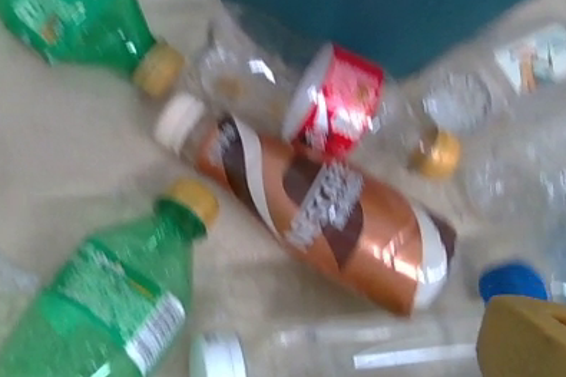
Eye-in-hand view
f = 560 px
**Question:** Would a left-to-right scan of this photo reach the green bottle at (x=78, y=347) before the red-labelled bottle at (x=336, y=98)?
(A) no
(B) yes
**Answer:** (B)

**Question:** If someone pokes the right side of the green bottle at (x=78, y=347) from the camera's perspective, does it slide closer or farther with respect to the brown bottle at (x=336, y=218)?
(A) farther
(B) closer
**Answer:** (A)

